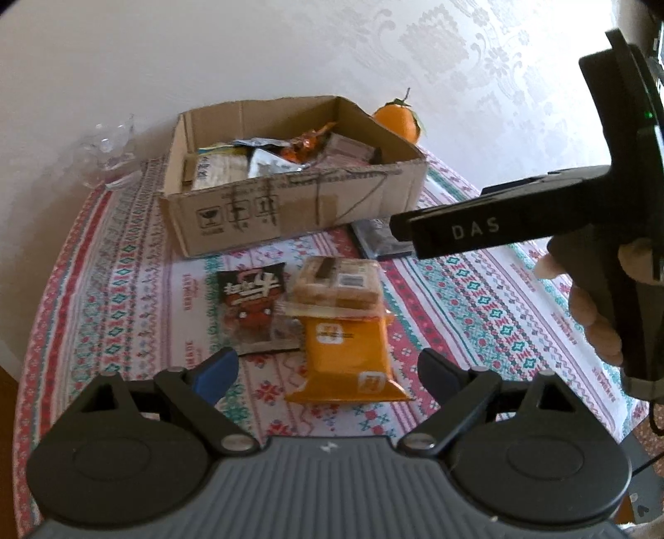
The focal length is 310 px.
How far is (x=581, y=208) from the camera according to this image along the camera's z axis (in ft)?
0.293

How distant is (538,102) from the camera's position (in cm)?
56.6

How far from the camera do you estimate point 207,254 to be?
26.5cm

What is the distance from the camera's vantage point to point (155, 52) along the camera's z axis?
30.3 centimetres

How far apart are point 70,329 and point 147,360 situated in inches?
3.88

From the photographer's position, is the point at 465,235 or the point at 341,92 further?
the point at 341,92

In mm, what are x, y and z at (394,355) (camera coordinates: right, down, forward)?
(46, 54, 210)

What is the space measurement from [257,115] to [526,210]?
0.421 metres

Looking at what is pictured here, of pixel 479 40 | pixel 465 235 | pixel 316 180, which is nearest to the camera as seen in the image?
pixel 465 235

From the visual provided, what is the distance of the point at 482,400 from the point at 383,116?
46.7 cm

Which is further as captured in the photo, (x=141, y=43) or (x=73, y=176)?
(x=73, y=176)

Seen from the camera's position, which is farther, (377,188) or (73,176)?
(73,176)

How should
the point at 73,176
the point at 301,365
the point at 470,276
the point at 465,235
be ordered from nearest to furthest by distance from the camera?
the point at 465,235, the point at 301,365, the point at 470,276, the point at 73,176

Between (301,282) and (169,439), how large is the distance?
0.461 ft

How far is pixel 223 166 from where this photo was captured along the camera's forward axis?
0.332 metres

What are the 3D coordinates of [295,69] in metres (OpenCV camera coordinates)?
(-0.052, -0.325, 0.401)

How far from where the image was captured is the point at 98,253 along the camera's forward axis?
0.267 m

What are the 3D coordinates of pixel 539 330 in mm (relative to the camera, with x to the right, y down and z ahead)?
(188, 47, 228)

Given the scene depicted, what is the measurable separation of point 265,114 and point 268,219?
0.824ft

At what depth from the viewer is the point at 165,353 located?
0.199 m

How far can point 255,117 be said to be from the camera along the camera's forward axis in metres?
0.412

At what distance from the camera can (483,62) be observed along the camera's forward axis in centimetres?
46.4

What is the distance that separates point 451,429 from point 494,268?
0.264 m
